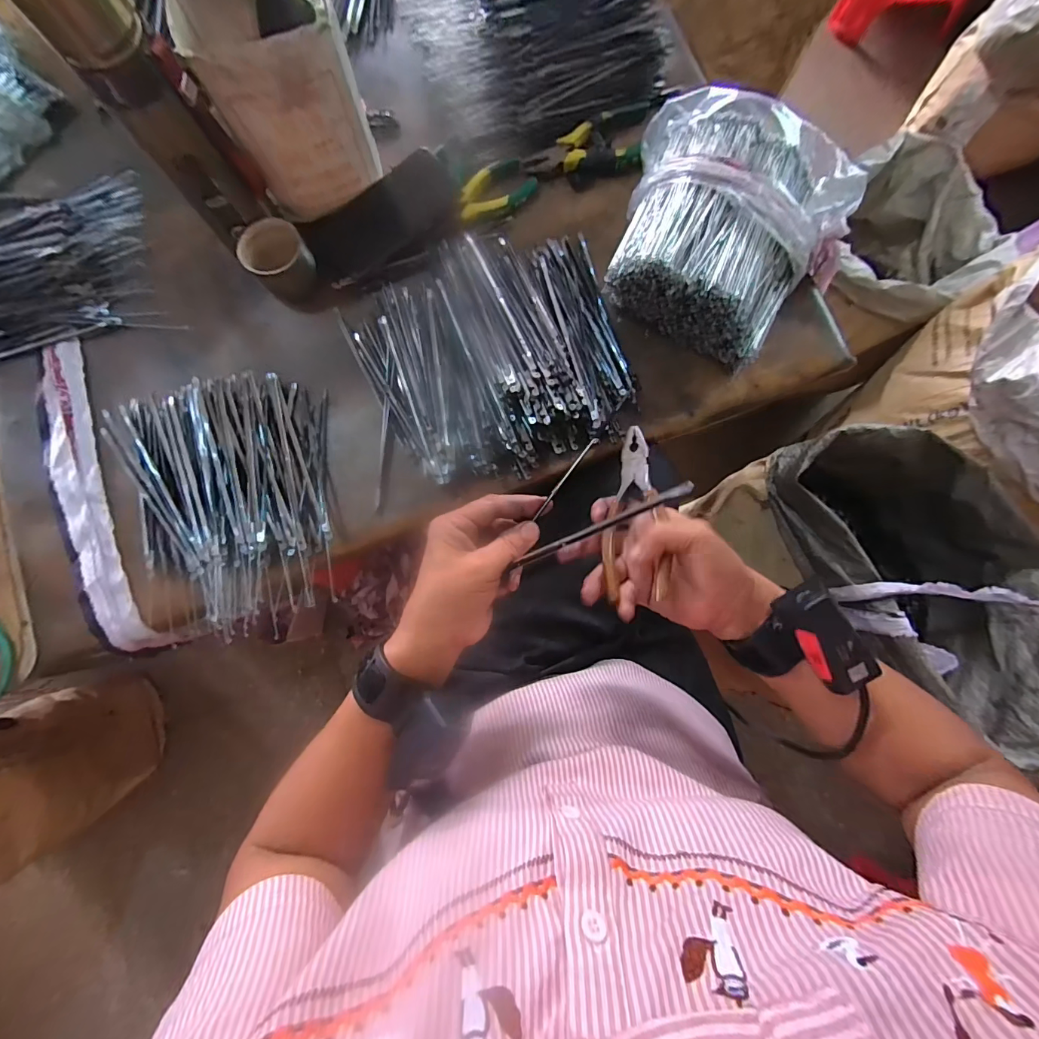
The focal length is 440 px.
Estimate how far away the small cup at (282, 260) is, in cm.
46.3
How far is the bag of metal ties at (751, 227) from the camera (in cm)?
43.5
